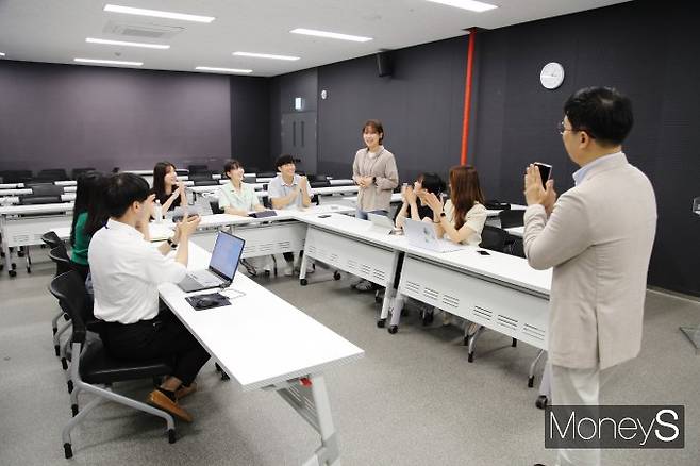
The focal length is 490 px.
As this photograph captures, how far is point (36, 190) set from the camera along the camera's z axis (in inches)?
259

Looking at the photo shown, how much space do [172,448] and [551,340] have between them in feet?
6.18

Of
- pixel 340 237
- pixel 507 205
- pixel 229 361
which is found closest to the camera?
pixel 229 361

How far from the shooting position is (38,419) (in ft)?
8.71

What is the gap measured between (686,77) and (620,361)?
434cm

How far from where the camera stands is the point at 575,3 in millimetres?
5215

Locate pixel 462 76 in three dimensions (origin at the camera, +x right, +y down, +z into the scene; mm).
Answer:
(1642, -2296, 7129)

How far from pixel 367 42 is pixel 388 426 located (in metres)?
6.30

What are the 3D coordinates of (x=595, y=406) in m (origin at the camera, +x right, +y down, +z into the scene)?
(0.86, 0.61, 1.71)

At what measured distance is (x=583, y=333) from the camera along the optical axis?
5.26 ft

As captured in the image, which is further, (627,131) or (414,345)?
(414,345)

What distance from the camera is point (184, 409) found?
9.16ft

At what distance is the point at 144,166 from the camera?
444 inches

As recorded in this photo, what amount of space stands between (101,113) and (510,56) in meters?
8.74

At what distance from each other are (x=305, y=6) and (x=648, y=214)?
192 inches

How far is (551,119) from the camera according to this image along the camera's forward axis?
234 inches

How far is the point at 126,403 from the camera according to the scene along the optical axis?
2.45m

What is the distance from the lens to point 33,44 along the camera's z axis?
7.98 m

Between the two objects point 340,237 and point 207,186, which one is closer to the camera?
point 340,237

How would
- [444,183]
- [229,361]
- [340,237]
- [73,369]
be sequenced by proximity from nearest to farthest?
[229,361] < [73,369] < [340,237] < [444,183]

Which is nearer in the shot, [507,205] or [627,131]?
[627,131]

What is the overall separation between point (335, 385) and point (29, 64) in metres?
10.5

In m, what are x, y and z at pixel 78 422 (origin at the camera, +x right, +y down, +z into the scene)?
(-1.35, 0.94, 2.42)
